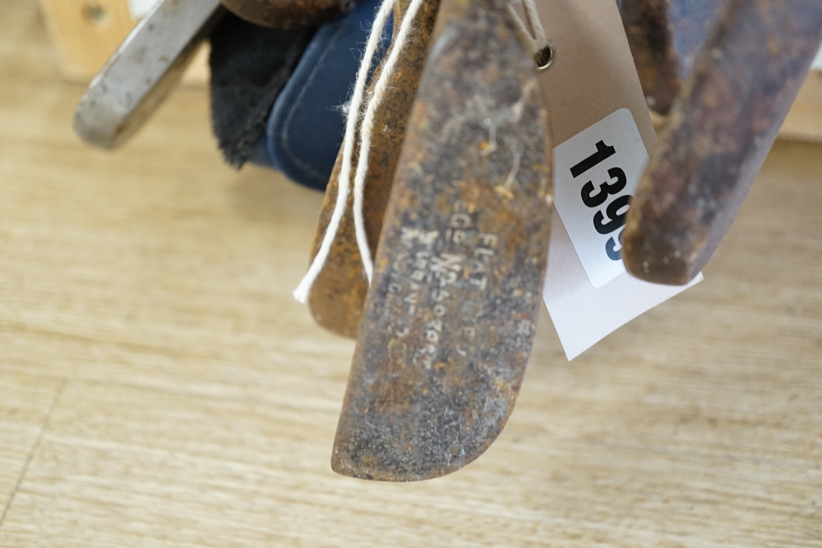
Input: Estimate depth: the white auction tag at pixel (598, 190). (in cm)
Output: Around 26.3 centimetres
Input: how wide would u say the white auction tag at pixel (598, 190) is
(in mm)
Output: Around 22 millimetres
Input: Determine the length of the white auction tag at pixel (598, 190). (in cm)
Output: Around 4.6 centimetres
